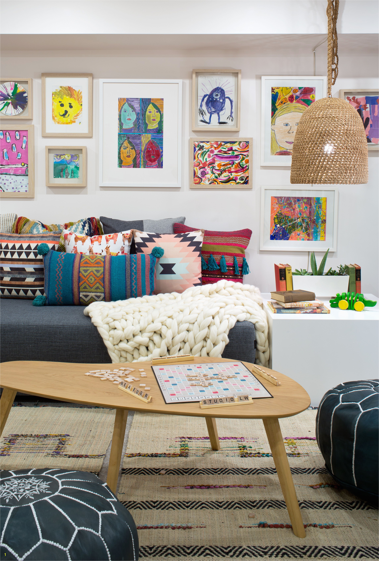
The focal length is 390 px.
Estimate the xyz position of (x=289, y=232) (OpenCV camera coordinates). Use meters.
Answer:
(0.70, -0.34, 2.76)

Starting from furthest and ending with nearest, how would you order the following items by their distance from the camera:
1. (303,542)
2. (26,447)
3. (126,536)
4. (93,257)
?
1. (93,257)
2. (26,447)
3. (303,542)
4. (126,536)

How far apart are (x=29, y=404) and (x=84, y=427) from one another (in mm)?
407

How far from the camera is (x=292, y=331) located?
1922 millimetres

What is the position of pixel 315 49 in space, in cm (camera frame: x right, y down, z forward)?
(85, -155, 264)

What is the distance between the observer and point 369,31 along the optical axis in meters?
2.37

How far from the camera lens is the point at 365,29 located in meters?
2.37

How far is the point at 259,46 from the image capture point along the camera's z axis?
102 inches

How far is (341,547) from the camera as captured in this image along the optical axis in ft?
3.53

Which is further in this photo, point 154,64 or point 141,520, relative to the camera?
point 154,64

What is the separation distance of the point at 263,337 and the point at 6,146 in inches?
86.3

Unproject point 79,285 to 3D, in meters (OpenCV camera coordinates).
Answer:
(-0.59, 0.03, 2.12)

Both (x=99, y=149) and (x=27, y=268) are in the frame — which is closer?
(x=27, y=268)

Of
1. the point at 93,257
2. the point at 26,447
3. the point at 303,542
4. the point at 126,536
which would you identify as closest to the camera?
the point at 126,536

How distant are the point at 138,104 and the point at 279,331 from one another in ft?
5.95

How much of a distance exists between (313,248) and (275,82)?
3.79ft

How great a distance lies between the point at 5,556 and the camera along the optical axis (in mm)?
713

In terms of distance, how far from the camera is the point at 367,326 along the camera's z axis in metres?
1.90

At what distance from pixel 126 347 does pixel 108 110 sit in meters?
1.73

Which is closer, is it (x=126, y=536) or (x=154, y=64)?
(x=126, y=536)

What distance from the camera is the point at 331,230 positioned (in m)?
2.74

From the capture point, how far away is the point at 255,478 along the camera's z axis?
1.37 m

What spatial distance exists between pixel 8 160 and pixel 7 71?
1.98ft
